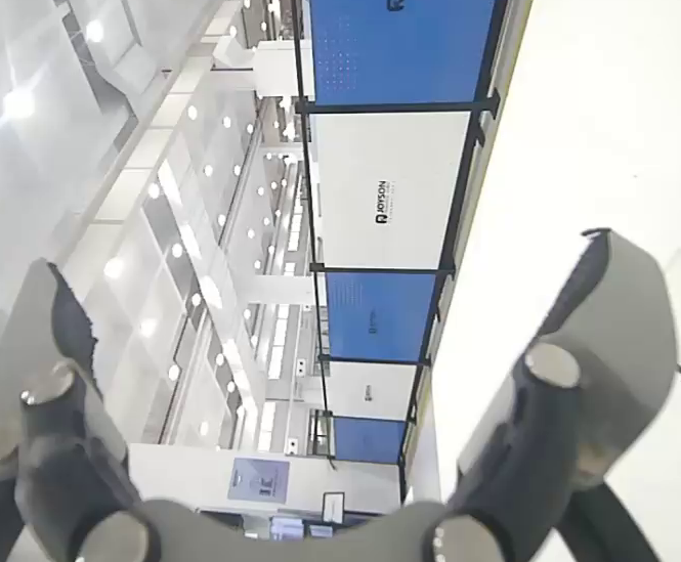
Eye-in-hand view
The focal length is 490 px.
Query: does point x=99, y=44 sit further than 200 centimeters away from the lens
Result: Yes.
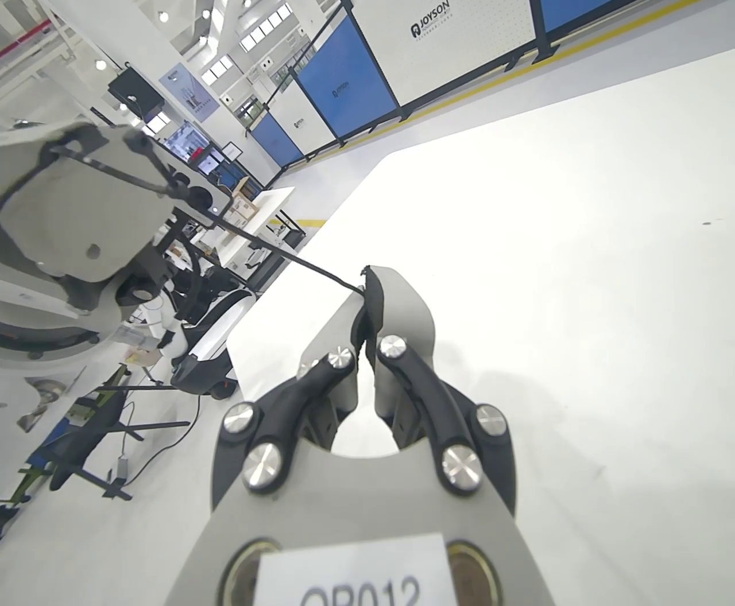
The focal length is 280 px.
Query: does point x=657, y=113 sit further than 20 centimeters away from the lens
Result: Yes.
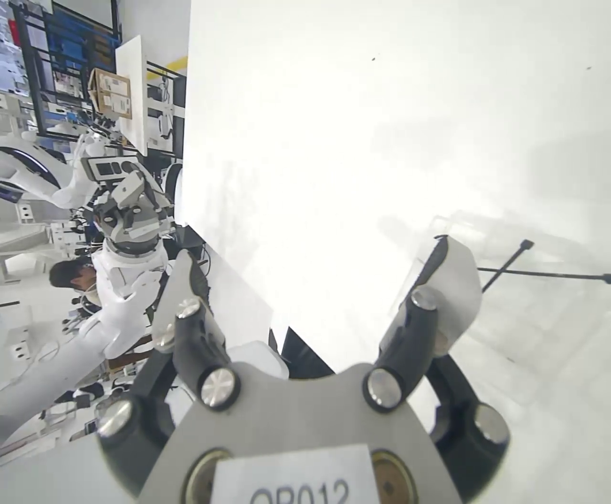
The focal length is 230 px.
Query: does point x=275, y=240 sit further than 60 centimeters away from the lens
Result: No.
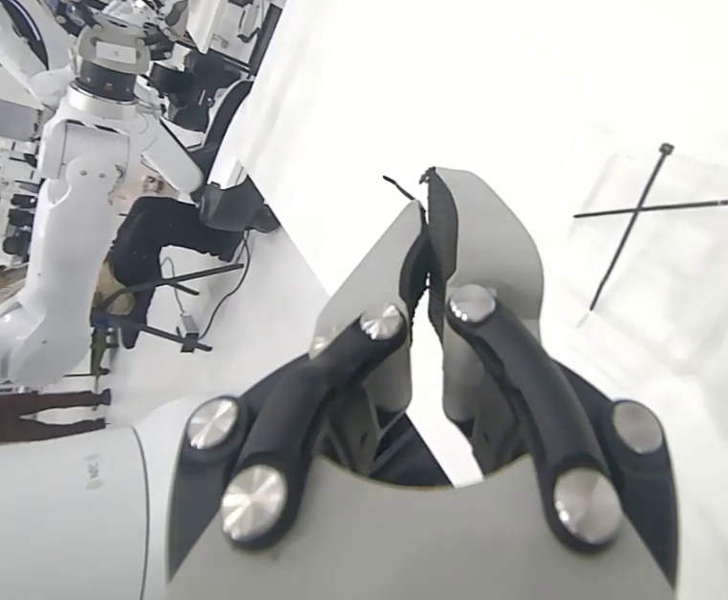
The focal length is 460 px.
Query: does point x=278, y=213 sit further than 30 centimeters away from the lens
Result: Yes.
